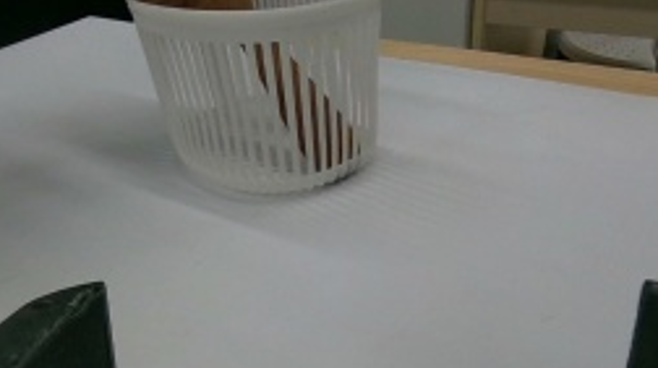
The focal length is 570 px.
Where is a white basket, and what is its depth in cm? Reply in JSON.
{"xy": [265, 71], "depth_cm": 25.8}
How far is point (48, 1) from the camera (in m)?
0.815
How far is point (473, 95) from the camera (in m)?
0.391
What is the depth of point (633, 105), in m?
0.357
